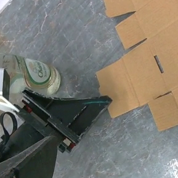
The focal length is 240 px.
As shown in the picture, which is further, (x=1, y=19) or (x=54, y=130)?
(x=1, y=19)

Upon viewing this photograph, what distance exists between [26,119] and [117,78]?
0.16 m

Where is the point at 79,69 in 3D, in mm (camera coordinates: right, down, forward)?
(-17, -36, 457)

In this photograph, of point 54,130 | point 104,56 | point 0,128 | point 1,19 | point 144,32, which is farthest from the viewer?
point 1,19

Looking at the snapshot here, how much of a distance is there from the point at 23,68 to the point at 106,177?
22.6 centimetres

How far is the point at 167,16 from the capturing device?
351mm

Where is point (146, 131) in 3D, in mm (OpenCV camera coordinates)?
(86, 64, 351)

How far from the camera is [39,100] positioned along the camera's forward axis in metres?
0.33

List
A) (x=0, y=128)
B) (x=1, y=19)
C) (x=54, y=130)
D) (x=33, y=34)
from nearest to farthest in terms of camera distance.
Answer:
(x=54, y=130)
(x=33, y=34)
(x=0, y=128)
(x=1, y=19)

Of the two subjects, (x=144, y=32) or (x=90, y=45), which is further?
(x=90, y=45)

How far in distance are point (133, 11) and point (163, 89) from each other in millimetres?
139

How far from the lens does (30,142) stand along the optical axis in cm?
32.2

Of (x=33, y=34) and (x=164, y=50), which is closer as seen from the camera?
(x=164, y=50)

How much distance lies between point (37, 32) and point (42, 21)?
2.5 centimetres

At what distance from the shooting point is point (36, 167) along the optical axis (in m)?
0.12

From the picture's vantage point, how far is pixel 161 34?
0.35 m

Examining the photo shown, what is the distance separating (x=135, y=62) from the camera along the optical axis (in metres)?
0.38

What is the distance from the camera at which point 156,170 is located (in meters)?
0.33

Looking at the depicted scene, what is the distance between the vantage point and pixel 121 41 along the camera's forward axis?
40.3cm

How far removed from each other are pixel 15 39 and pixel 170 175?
18.23 inches

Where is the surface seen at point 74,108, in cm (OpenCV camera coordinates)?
(-2.0, 2.8, 34.1)

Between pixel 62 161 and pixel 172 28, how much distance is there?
11.98 inches

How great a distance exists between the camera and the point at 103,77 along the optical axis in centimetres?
40.6
